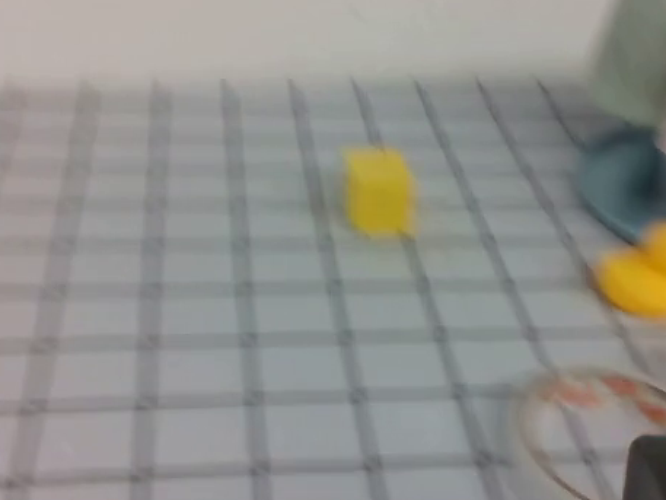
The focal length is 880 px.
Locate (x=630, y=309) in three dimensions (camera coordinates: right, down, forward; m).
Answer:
(0.157, 0.032, 0.467)

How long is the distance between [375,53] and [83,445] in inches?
15.80

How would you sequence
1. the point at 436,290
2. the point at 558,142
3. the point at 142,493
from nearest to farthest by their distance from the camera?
the point at 142,493 < the point at 436,290 < the point at 558,142

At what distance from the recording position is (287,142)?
0.602 metres

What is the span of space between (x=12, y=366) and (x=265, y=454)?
4.98 inches

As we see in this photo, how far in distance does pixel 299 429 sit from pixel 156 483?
65 millimetres

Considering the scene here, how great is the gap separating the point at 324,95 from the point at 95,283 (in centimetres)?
26.8

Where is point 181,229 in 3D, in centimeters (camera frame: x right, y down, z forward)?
(-8.6, -1.2, 50.8)

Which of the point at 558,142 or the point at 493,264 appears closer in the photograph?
the point at 493,264

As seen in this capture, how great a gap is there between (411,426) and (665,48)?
0.874 ft

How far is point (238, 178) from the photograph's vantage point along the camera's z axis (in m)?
0.559

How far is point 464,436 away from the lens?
390 millimetres

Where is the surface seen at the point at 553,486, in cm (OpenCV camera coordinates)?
(8.8, 9.4, 35.0)

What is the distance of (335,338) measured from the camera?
0.439 metres

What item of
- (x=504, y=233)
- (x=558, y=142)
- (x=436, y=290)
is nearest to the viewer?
(x=436, y=290)

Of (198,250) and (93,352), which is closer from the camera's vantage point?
(93,352)

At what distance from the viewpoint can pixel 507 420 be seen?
1.312ft

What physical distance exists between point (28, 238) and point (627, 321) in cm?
32.5

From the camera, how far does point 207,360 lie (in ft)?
1.378

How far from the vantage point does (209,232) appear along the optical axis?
50.7 cm

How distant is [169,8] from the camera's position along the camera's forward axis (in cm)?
62.5

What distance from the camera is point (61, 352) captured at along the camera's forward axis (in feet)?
1.371

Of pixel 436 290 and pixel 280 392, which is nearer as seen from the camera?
pixel 280 392
